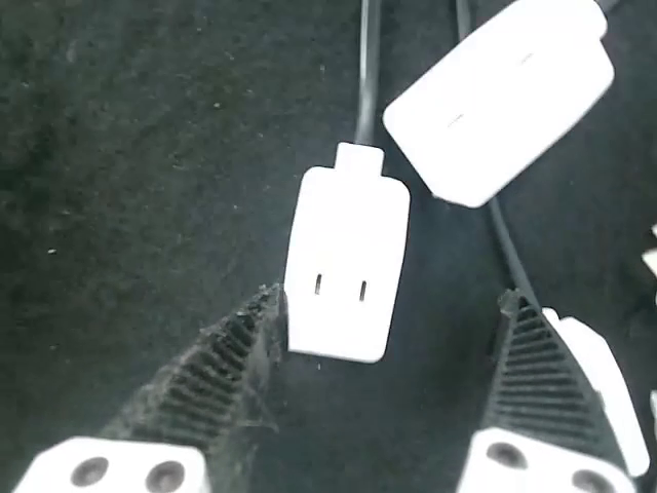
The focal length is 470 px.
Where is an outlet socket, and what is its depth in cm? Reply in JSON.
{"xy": [344, 269], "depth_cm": 12.1}
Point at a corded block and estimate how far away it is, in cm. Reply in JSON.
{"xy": [503, 98], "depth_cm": 10.8}
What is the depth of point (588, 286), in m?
0.145
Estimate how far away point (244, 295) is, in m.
0.143
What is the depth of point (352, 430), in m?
0.157
